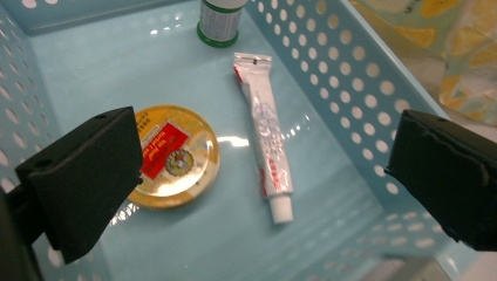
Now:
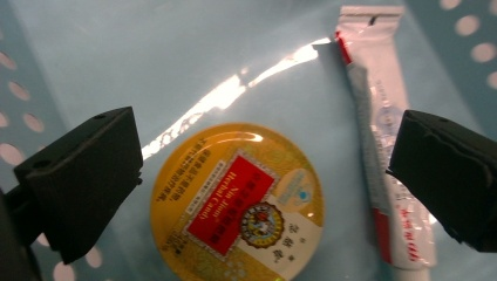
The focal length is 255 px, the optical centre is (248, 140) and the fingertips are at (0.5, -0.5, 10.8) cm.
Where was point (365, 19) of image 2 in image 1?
[250, 61]
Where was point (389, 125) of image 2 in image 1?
[262, 114]
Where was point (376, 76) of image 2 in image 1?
[256, 89]
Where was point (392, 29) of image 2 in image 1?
[267, 68]
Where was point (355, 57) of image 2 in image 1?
[244, 79]
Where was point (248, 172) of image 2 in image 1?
[173, 132]
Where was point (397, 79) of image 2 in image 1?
[269, 91]
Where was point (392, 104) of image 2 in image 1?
[264, 103]
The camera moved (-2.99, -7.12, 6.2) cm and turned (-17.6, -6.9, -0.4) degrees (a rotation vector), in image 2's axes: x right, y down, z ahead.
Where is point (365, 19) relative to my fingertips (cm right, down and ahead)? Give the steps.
Match in image 1: (250, 61)
Lens distortion: small
Corrected for the turn = (250, 61) rotated by (17.6, 6.9, 0.4) degrees = (285, -39)
Shift in x = 285 - 365 = -80 px
Pixels from centre = 285 - 248 = 37 px
Depth = (focal length × move right - pixels from centre × move ahead) / shift = (255 × (-2.99) - 37 × 6.2) / (-80) = (-762.45 - 229.4) / (-80) = -991.85 / (-80) = 12.4 cm
Right of the camera = (x - centre x) × depth / focal length = (365 - 248) × 12.4 / 255 = 5.7 cm
Down from the camera = (y - centre y) × depth / focal length = (19 - 140) × 12.4 / 255 = -5.9 cm
From the fingertips = (right, down, depth) - fingertips = (5.7, -5.9, 12.4) - (0.5, -0.5, 10.8) = (5.2, -5.4, 1.6) cm
Would closing now pinch that exact spot? no
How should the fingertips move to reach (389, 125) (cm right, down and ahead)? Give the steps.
Match in image 1: (262, 114)
Lens distortion: small
Corrected for the turn = (262, 114) rotated by (17.6, 6.9, 0.4) degrees = (296, 29)
Shift in y = 29 - 125 = -96 px
Pixels from centre = 29 - 140 = -111 px
Depth = (focal length × move down - pixels from centre × move ahead) / shift = (255 × (-7.12) - (-111) × 6.2) / (-96) = (-1815.6 - (-688.2)) / (-96) = -1127.4 / (-96) = 11.7 cm
Right of the camera = (x - centre x) × depth / focal length = (389 - 248) × 11.7 / 255 = 6.5 cm
Down from the camera = (y - centre y) × depth / focal length = (125 - 140) × 11.7 / 255 = -0.7 cm
From the fingertips = (right, down, depth) - fingertips = (6.5, -0.7, 11.7) - (0.5, -0.5, 10.8) = (6.0, -0.2, 0.9) cm
Would closing now pinch that exact spot? no
